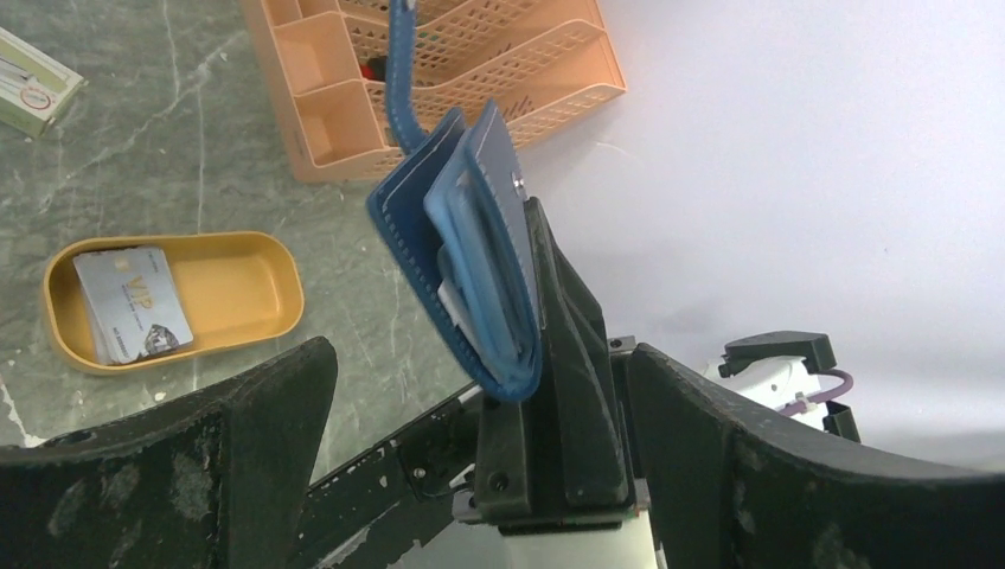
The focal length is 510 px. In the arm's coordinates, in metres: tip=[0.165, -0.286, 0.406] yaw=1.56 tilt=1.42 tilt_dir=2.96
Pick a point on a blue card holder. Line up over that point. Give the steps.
Blue card holder: pixel (445, 206)
Spot straight below the gripper: (480, 347)
Error right in the image ≈ -0.030 m
Error up in the image ≈ 0.026 m
Image right, in the arm's axes = (cos(yaw), sin(yaw)) = (cos(1.56), sin(1.56)) = (0.011, 1.000)
Image up, in the arm's axes = (-sin(yaw), cos(yaw)) = (-1.000, 0.011)
Move = error right · image right + error up · image up = -0.030 · (0.011, 1.000) + 0.026 · (-1.000, 0.011) = (-0.026, -0.030) m
Target = tip + move = (0.165, -0.286) + (-0.026, -0.030) = (0.139, -0.316) m
Length of the move = √((-0.026)² + (-0.030)²) = 0.040 m
Lined up before the move (within 0.02 m)? 0.040 ≥ 0.02, so no
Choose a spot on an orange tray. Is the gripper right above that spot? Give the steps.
Orange tray: pixel (235, 277)
Spot straight below the gripper: (480, 347)
Error right in the image ≈ 0.055 m, ignoring height (the point only appears left of the landing spot because of the viewpoint)
Error up in the image ≈ 0.173 m
Image right, in the arm's axes = (cos(yaw), sin(yaw)) = (cos(1.56), sin(1.56)) = (0.011, 1.000)
Image up, in the arm's axes = (-sin(yaw), cos(yaw)) = (-1.000, 0.011)
Move = error right · image right + error up · image up = 0.055 · (0.011, 1.000) + 0.173 · (-1.000, 0.011) = (-0.172, 0.057) m
Target = tip + move = (0.165, -0.286) + (-0.172, 0.057) = (-0.007, -0.229) m
Length of the move = √((-0.172)² + 0.057²) = 0.181 m
Lined up (within 0.02 m)? 0.181 ≥ 0.02, so no
